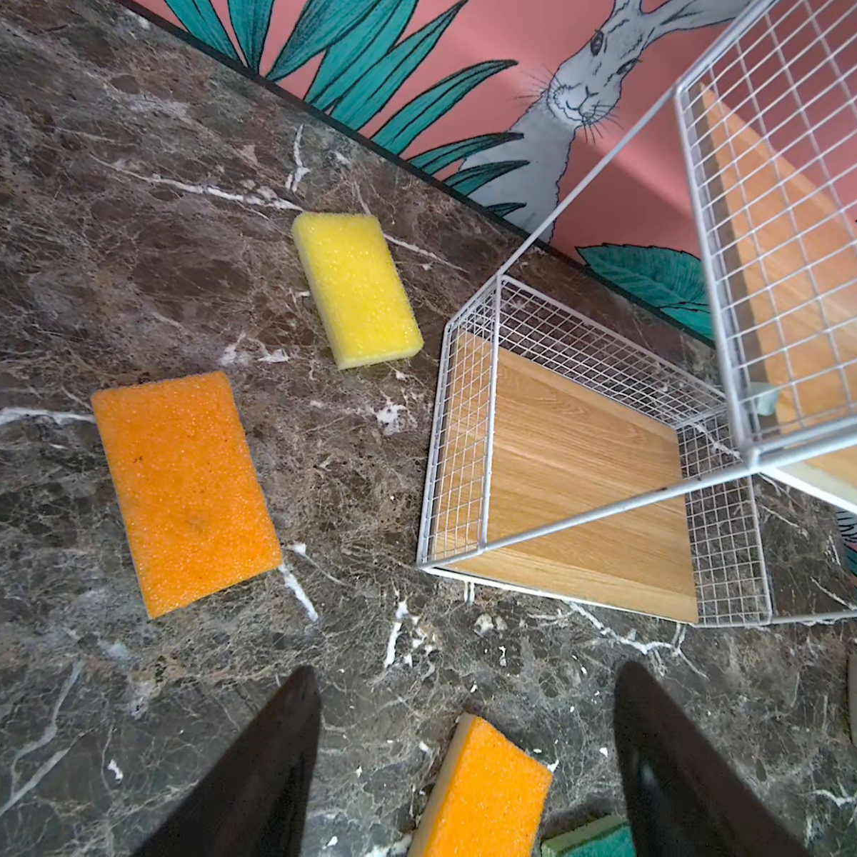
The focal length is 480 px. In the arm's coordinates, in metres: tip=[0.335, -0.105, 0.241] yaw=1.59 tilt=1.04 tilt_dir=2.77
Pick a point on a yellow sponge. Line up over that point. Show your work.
Yellow sponge: at (341, 245)
Going straight down, the gripper lands at: (244, 674)
Offset right in the picture ≈ 0.014 m
Offset up in the picture ≈ 0.278 m
Picture right, in the arm's axes = (cos(yaw), sin(yaw)) = (cos(1.59), sin(1.59)) = (-0.019, 1.000)
Picture up, in the arm's axes = (-sin(yaw), cos(yaw)) = (-1.000, -0.019)
Move = offset right × picture right + offset up × picture up = 0.014 × (-0.019, 1.000) + 0.278 × (-1.000, -0.019) = (-0.278, 0.009) m
Target = tip + move = (0.335, -0.105) + (-0.278, 0.009) = (0.057, -0.096) m
Length of the move = √((-0.278)² + 0.009²) = 0.278 m
Lined up before the move (within 0.02 m)? 0.278 ≥ 0.02, so no
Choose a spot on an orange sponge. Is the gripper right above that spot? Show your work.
Orange sponge: at (193, 507)
Going straight down, the gripper lands at: (244, 674)
Offset right in the picture ≈ -0.045 m
Offset up in the picture ≈ 0.077 m
Picture right, in the arm's axes = (cos(yaw), sin(yaw)) = (cos(1.59), sin(1.59)) = (-0.019, 1.000)
Picture up, in the arm's axes = (-sin(yaw), cos(yaw)) = (-1.000, -0.019)
Move = offset right × picture right + offset up × picture up = -0.045 × (-0.019, 1.000) + 0.077 × (-1.000, -0.019) = (-0.076, -0.046) m
Target = tip + move = (0.335, -0.105) + (-0.076, -0.046) = (0.259, -0.151) m
Length of the move = √((-0.076)² + (-0.046)²) = 0.089 m
Lined up (within 0.02 m)? 0.089 ≥ 0.02, so no
